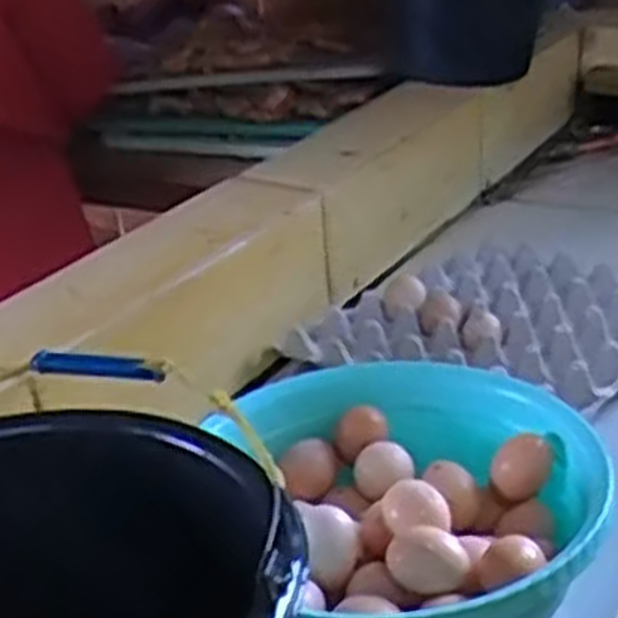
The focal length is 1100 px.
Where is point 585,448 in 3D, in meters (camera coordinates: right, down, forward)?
(0.183, 0.092, 0.711)

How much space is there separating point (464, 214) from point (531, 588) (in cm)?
84.5

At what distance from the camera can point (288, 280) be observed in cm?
101.4

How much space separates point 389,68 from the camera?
4.694ft

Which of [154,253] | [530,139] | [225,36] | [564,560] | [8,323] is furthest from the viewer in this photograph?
[225,36]

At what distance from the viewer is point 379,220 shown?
1.165 m

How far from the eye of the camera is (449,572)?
24.69 inches

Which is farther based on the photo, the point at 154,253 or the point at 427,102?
the point at 427,102

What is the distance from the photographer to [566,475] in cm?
72.8

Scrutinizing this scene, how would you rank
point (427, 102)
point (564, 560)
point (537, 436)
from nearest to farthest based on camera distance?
point (564, 560)
point (537, 436)
point (427, 102)

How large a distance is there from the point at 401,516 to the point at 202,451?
0.162 metres

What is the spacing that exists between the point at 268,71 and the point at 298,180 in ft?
1.586

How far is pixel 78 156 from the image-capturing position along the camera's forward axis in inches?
63.32

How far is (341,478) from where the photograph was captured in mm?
804

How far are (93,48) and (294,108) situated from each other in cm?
26.1

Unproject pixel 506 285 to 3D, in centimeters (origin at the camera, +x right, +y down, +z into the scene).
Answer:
(19.5, -2.3, 107.8)

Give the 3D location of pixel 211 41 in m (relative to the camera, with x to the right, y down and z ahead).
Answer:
(-0.138, -0.386, 1.646)

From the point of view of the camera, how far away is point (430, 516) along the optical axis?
0.659 m

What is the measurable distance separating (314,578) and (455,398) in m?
0.203

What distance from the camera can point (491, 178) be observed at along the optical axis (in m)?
1.381

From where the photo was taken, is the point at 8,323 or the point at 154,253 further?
the point at 154,253

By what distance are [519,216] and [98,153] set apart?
60.3cm

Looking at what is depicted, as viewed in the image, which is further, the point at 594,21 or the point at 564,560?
the point at 594,21
